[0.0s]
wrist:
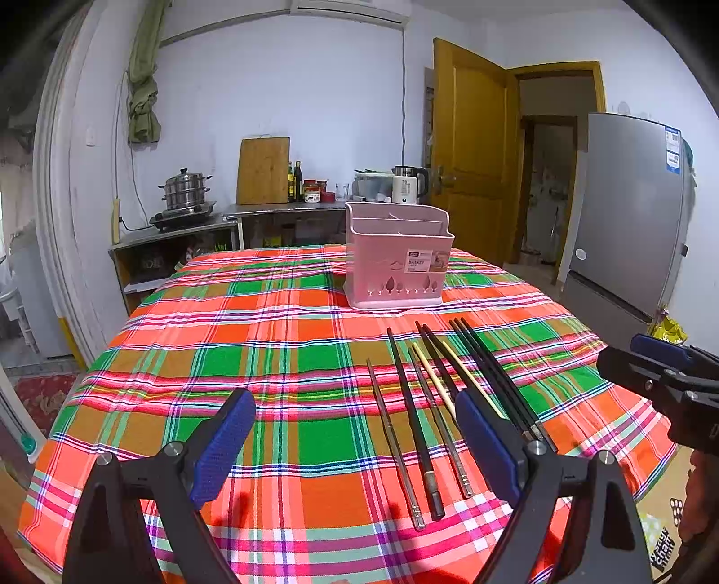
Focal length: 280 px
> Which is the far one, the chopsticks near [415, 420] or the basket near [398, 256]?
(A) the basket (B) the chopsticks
A
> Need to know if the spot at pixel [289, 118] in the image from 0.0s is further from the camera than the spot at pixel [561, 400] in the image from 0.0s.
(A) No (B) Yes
B
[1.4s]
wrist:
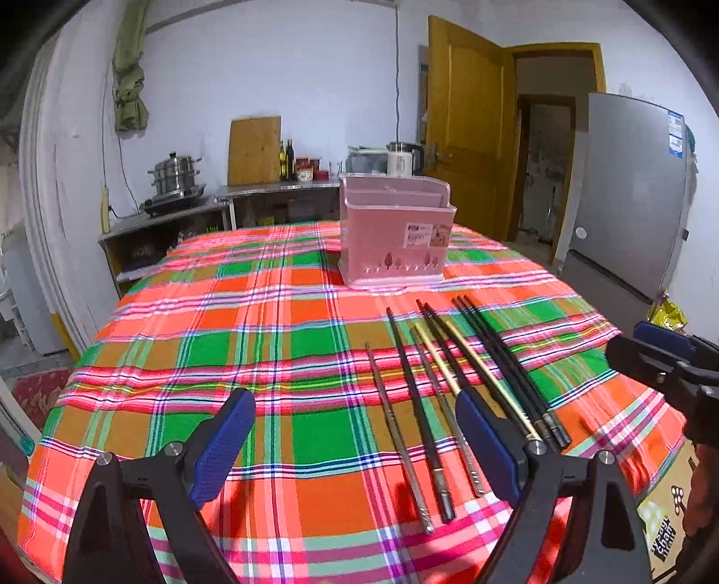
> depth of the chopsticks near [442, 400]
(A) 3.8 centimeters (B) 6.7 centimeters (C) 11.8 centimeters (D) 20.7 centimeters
D
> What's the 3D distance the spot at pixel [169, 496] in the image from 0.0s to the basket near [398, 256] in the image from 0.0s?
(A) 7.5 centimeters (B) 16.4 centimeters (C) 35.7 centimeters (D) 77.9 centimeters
C
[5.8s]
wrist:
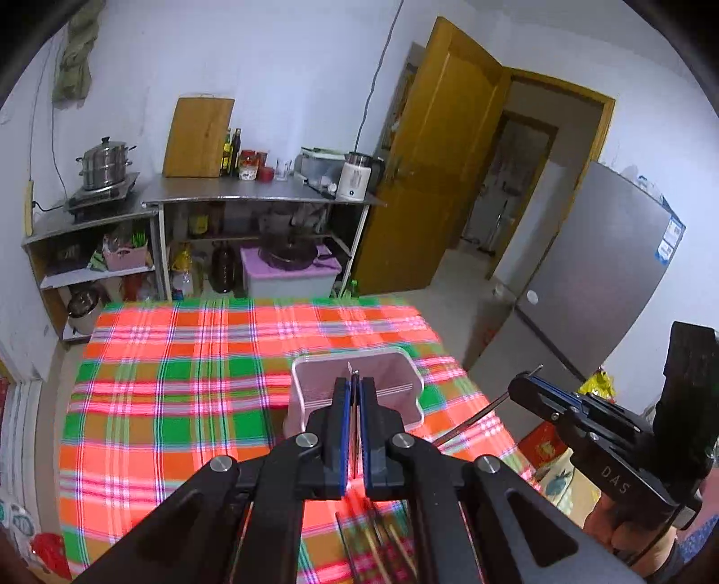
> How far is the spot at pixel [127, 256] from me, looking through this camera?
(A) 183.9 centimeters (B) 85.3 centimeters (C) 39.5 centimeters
B
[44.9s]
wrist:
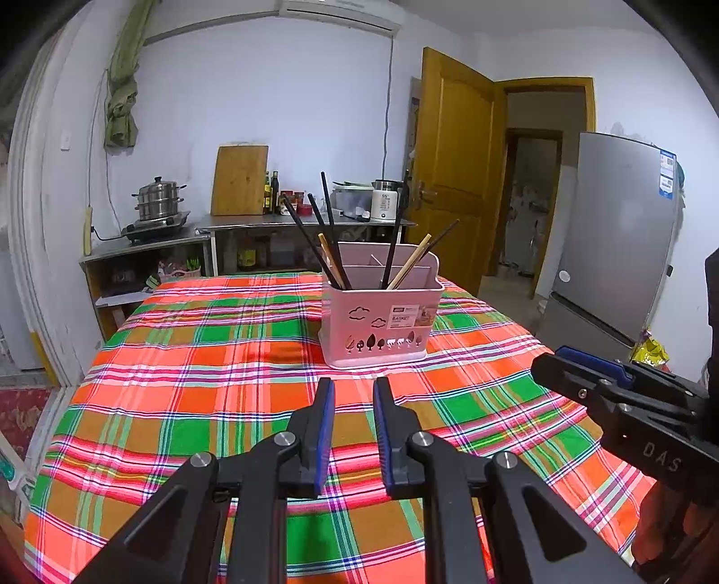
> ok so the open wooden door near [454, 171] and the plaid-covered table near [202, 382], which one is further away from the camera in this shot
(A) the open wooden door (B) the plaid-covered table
A
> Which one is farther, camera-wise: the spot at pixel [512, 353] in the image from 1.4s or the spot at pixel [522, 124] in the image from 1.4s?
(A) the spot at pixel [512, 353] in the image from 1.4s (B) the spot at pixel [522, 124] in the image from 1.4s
B
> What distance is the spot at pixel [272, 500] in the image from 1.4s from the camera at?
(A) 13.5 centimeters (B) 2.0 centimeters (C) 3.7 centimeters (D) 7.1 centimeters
A
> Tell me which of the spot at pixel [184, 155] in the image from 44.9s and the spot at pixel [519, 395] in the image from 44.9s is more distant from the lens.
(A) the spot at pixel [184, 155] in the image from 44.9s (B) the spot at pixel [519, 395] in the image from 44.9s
A
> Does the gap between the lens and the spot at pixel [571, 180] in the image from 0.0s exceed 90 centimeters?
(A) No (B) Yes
B
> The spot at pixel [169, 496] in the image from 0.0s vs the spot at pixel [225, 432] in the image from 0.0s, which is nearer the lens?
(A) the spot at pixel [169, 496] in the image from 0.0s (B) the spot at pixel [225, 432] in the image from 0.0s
A
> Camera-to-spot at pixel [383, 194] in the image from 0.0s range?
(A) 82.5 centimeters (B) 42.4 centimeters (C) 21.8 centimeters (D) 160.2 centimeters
D
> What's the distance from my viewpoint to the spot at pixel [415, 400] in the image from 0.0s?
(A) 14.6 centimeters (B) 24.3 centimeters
B
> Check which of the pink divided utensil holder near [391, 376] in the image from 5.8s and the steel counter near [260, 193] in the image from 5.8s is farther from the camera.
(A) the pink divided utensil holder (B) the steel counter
B
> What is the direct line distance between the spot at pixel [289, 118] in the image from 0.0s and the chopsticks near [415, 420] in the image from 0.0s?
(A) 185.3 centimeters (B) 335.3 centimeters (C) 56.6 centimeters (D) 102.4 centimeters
A
